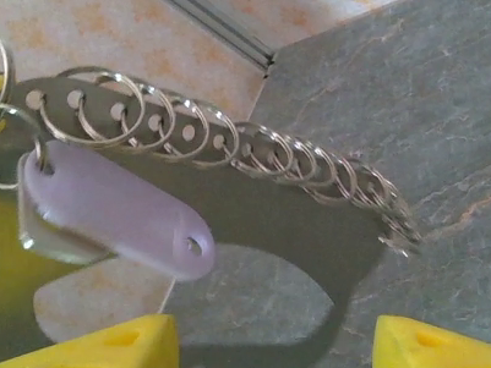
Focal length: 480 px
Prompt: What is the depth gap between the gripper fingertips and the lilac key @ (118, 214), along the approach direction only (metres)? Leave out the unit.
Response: 0.020

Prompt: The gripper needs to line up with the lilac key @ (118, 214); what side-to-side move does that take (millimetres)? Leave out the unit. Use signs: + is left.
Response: 35

